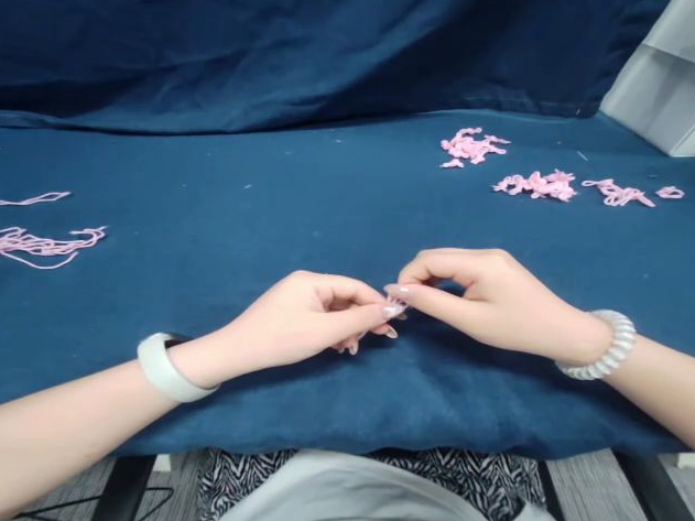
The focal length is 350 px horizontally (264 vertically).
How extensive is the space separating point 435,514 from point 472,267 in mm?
283

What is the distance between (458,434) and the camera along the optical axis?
210mm

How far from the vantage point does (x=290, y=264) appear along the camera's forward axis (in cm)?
34.0

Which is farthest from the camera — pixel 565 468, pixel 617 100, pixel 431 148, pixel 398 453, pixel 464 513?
pixel 565 468

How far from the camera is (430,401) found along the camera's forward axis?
0.734 ft

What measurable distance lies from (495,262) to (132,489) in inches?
16.05

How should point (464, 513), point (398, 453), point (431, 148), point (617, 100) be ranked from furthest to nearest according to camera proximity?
1. point (617, 100)
2. point (431, 148)
3. point (398, 453)
4. point (464, 513)

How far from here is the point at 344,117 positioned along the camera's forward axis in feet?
2.15

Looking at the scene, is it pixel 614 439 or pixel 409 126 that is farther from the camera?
pixel 409 126

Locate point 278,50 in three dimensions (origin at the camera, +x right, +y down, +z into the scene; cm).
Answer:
(-9.7, -39.7, 52.4)

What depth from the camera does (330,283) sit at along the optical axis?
223 mm

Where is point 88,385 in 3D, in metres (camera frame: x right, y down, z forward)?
(-0.143, 0.093, 0.189)

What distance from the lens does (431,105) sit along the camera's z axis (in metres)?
0.66

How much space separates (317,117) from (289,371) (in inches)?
22.20

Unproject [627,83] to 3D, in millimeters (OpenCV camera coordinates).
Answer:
(450, -377, 572)

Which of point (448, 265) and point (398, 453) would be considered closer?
point (448, 265)

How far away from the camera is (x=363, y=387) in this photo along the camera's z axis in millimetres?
238

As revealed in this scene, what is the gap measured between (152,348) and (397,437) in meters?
0.17

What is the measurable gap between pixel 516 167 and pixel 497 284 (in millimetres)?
384

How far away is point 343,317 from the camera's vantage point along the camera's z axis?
0.692 ft

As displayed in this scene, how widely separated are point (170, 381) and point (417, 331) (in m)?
0.17

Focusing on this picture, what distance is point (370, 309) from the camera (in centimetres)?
21.9

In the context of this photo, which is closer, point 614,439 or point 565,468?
point 614,439
